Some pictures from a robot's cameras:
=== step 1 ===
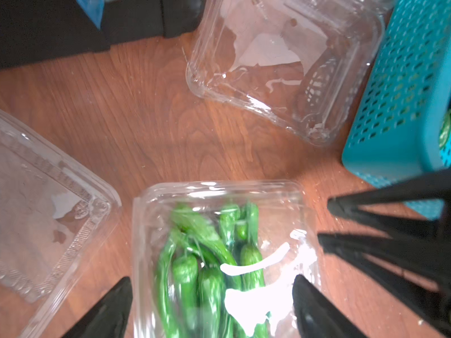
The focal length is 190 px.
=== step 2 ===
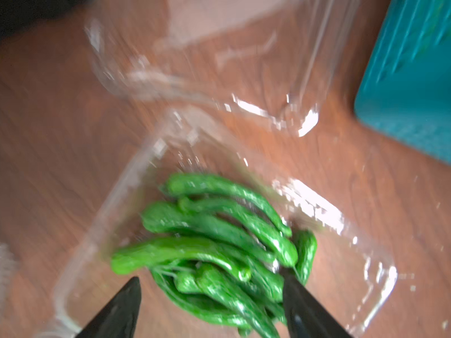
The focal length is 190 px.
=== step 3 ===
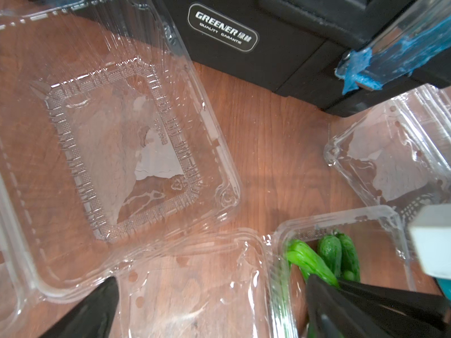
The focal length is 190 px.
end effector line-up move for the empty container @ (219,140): right: 5 mm, then up: 26 mm
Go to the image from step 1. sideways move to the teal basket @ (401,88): right: 175 mm
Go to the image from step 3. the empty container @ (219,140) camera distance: 197 mm
